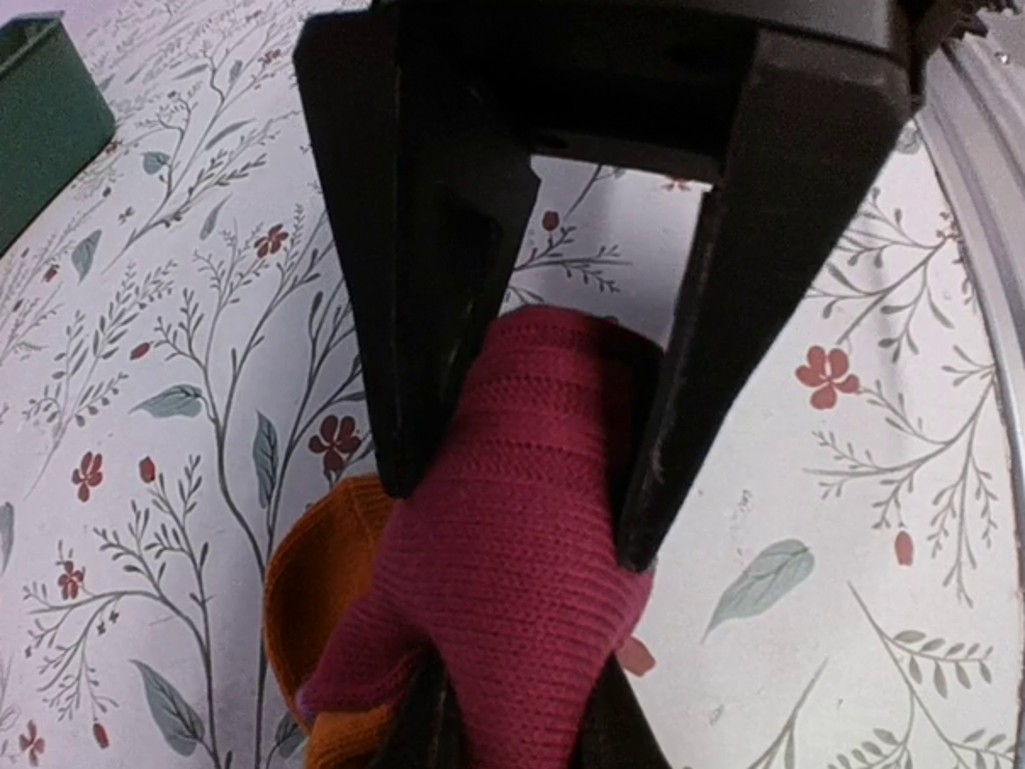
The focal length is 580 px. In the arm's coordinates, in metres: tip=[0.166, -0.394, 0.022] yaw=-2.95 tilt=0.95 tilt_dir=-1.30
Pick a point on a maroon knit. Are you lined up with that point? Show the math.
Maroon knit: pixel (496, 569)
Going straight down, the gripper lands at: (520, 665)
Gap right in the picture ≈ 0.000 m
Gap up in the picture ≈ 0.013 m
Picture right, in the arm's axes = (cos(yaw), sin(yaw)) = (cos(-2.95), sin(-2.95)) = (-0.982, -0.190)
Picture up, in the arm's axes = (-sin(yaw), cos(yaw)) = (0.190, -0.982)
Move = gap right × picture right + gap up × picture up = 0.000 × (-0.982, -0.190) + 0.013 × (0.190, -0.982) = (0.002, -0.013) m
New position = tip + move = (0.166, -0.394) + (0.002, -0.013) = (0.168, -0.407) m
Distance to move = √(0.002² + (-0.013)²) = 0.013 m
Lined up (within 0.02 m)? 0.013 < 0.02, so yes
